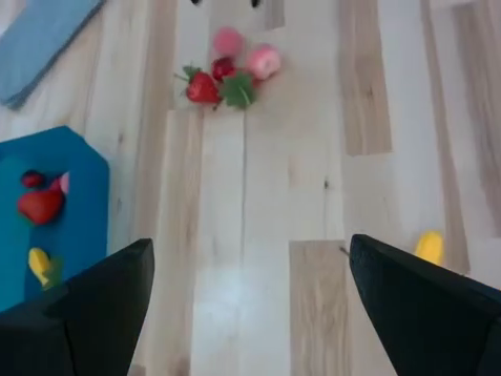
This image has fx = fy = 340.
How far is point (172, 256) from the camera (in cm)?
33.2
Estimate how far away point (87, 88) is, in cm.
43.1
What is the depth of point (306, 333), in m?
0.276
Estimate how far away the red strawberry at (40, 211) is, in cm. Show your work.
True span ≈ 3.6 cm
Endpoints: (40, 191), (40, 224)
Apparent span = 224 − 191 = 33 px
Depth = focal length × true span ÷ apparent span = 340 × 3.6 ÷ 33 = 37.1 cm
